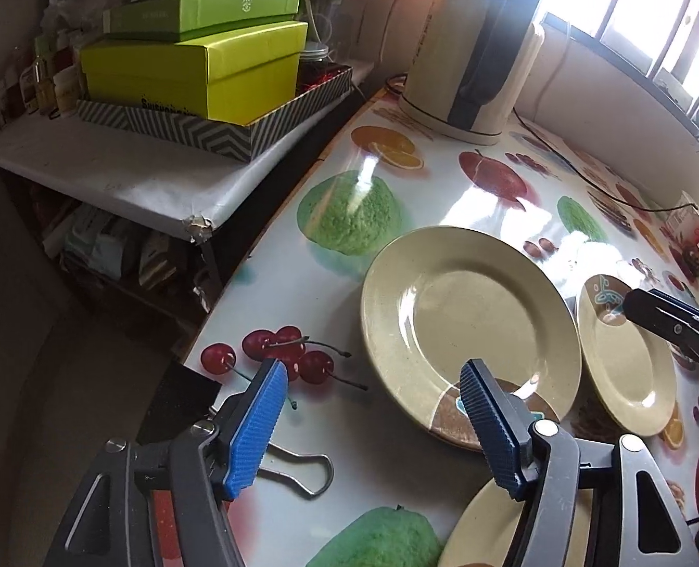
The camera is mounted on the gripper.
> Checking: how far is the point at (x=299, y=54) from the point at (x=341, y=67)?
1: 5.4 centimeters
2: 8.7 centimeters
2: 8.7 centimeters
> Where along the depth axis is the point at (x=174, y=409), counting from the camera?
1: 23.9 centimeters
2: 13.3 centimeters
2: 13.3 centimeters
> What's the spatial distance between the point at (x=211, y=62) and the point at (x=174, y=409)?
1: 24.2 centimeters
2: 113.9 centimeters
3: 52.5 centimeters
1: 24.2 centimeters
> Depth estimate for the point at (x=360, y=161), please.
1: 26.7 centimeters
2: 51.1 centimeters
1: 26.7 centimeters
